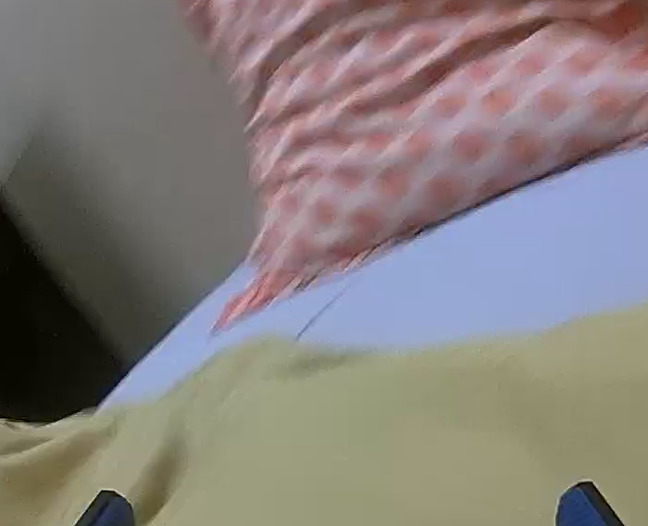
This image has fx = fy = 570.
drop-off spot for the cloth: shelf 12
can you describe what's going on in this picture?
it's a tilted, slightly blurry view of what looks like a bed, with a wrinkled pink and white patterned pillow on a pale bluish surface. a yellowish-green cloth covers the lower part, and there's a plain greyish wall and a dark area on the left. two blue and black gripper tips poke in at the bottom edge.
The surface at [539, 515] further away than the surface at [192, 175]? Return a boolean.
False
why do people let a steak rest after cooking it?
resting helps the meat hold on to its juices so less runs out when you cut it.
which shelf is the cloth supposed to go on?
it should go on shelf 12.
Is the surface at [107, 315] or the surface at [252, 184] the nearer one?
The surface at [252, 184].
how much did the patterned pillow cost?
i can't tell the price from a photo.
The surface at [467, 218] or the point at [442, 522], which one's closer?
The point at [442, 522].
